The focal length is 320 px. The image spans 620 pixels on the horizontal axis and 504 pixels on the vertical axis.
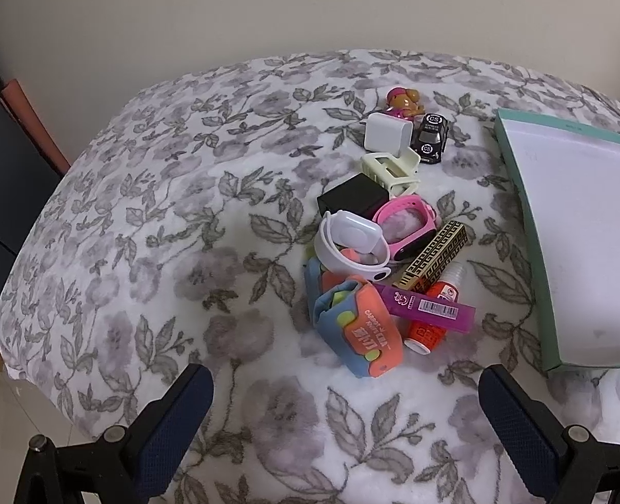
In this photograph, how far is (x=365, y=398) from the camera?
20.2 cm

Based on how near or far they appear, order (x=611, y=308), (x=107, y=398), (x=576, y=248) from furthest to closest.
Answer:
(x=107, y=398), (x=576, y=248), (x=611, y=308)

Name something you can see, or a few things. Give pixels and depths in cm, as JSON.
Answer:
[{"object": "gold patterned box", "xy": [440, 254], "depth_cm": 22.6}, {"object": "pink watch", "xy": [404, 221], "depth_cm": 27.4}, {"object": "black toy car", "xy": [430, 137], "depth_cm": 29.8}, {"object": "purple tube", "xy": [430, 309], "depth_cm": 19.5}, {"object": "white watch", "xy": [352, 244], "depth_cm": 24.9}, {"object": "black box", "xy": [352, 196], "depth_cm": 26.8}]

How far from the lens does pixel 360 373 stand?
20.2 centimetres

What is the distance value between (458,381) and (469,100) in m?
0.358

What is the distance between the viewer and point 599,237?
21.1 cm

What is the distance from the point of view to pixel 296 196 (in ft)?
1.048

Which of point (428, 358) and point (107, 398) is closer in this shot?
point (428, 358)

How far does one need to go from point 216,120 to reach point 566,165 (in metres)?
0.490

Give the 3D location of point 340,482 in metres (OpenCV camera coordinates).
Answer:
(0.017, 0.155, 0.172)

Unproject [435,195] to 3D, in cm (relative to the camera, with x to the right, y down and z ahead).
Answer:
(11.9, -5.6, 28.3)

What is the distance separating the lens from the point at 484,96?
0.353 m

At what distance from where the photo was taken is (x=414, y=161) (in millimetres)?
275

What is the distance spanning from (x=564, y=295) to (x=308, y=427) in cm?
23.1

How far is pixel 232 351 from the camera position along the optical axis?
0.802 ft

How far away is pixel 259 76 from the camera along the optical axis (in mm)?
514

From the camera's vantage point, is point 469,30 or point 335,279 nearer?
point 335,279

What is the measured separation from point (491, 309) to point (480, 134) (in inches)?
8.76
